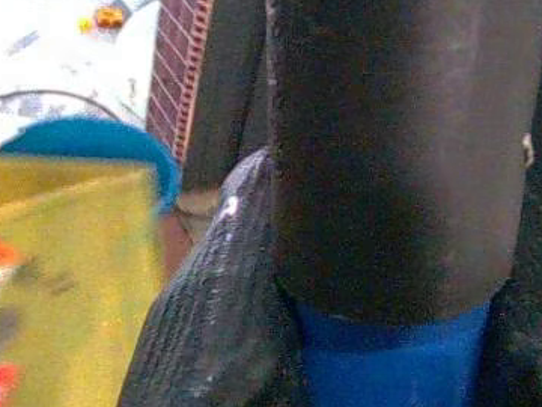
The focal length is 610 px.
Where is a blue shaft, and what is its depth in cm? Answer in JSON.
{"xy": [393, 391], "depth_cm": 6.2}
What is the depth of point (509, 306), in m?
0.061
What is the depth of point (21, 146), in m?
0.900
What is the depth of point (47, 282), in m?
0.520
